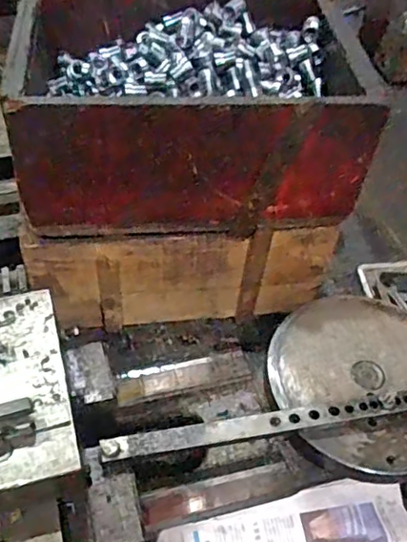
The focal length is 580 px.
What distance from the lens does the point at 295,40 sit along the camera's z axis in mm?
664

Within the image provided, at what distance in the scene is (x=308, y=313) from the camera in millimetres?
598

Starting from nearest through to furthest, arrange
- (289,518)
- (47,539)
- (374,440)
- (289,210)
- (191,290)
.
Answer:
(47,539) → (374,440) → (289,518) → (289,210) → (191,290)

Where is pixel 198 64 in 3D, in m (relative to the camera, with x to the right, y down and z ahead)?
(-0.005, -0.216, 0.625)

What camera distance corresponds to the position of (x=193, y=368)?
1.857 ft

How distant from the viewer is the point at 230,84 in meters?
0.63

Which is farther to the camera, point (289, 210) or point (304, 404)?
point (289, 210)

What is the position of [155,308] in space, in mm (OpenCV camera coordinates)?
(-59, 47, 720)

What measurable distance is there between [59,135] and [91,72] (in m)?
0.15

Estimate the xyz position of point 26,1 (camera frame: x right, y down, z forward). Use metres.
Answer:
(-0.189, -0.286, 0.631)

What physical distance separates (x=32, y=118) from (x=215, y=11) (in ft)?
0.90

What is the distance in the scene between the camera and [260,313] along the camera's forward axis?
2.476ft

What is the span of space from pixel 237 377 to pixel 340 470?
5.08 inches

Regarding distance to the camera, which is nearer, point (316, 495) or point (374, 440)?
point (374, 440)

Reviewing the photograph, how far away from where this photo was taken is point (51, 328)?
502 millimetres

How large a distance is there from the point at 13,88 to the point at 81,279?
0.741 ft

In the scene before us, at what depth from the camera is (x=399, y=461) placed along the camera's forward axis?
506 millimetres

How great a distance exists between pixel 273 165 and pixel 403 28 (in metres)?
2.34

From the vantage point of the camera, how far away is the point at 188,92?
60.9 centimetres

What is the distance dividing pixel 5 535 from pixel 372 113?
47.8cm

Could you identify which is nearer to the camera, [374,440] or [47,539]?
[47,539]

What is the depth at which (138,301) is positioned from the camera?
27.65 inches

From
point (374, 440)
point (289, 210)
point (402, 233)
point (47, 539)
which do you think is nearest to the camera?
point (47, 539)
